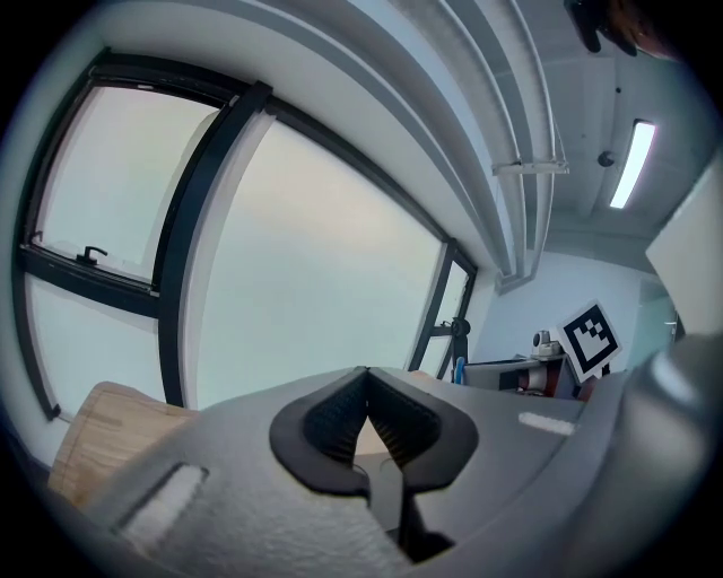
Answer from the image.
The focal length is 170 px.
Looking at the point at <417, 168> and the point at <246, 272>, the camera sits closer to the point at <246, 272>.
The distance of the point at <246, 272> from the point at <221, 371> is about 47.9 centimeters.
From where the picture was taken, the point at <234, 203> is about 52.9 centimeters away.
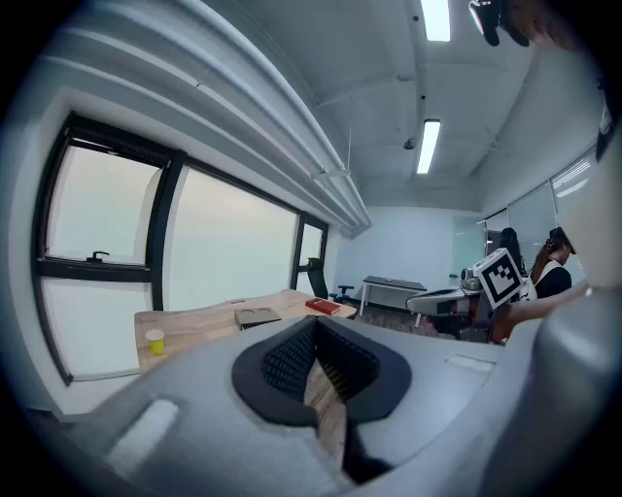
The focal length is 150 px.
Looking at the point at <402, 149> and the point at <184, 263>, the camera sits closer to the point at <184, 263>.
The distance of the point at <287, 273> from the point at <402, 149> is about 303.1 centimeters.
From where the picture was taken, the point at <432, 244> is about 277.9 centimeters away.
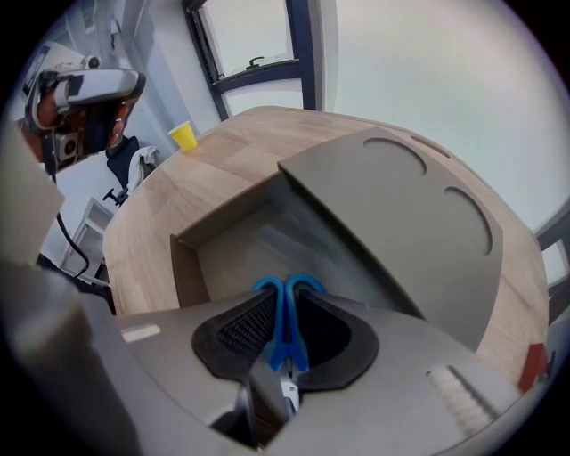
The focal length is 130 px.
Looking at the point at <250, 120> and the point at <354, 150>, the camera sits closer to the point at <354, 150>.
The distance of the point at <272, 230> from the point at <315, 176> is about 7.0 centimeters.
From where the picture was taken, the point at <268, 132> is about 28.9 centimeters away.
